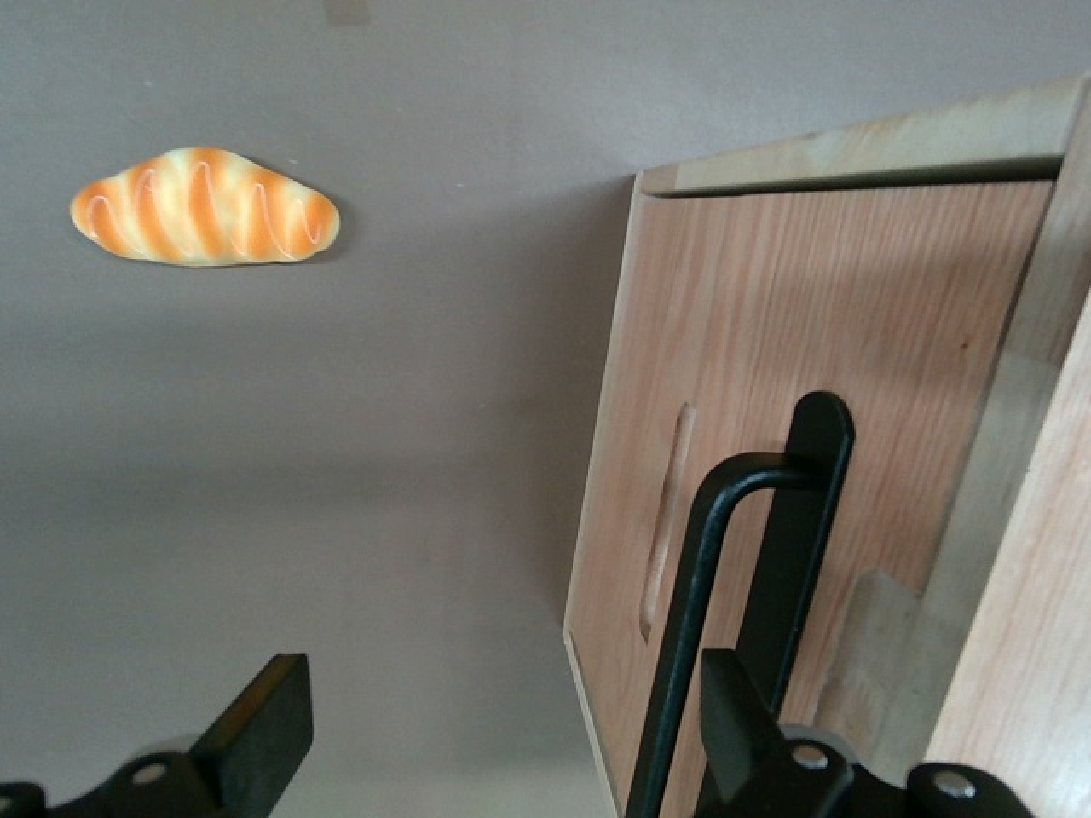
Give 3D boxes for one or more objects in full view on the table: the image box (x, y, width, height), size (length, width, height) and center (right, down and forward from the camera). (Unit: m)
1. bread loaf: [70, 147, 269, 121]; [0.133, 0.060, 0.038]; [-0.187, -0.114, 0.372] m

